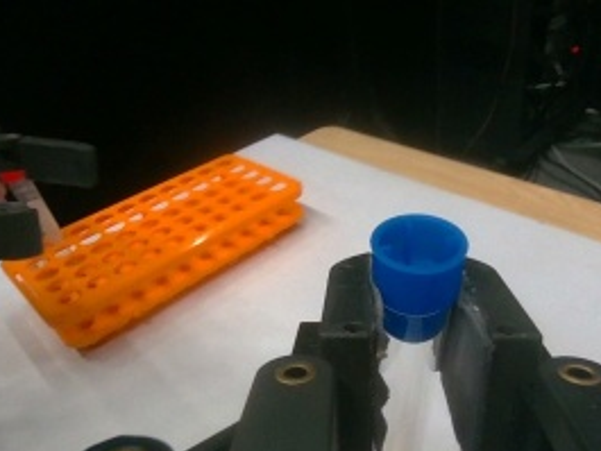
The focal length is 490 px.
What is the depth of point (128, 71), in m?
1.05
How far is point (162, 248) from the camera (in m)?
0.40
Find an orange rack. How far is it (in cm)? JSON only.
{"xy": [134, 254], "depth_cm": 39.8}
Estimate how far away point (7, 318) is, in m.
0.42
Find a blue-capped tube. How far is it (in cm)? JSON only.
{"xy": [418, 243], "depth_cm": 9.4}
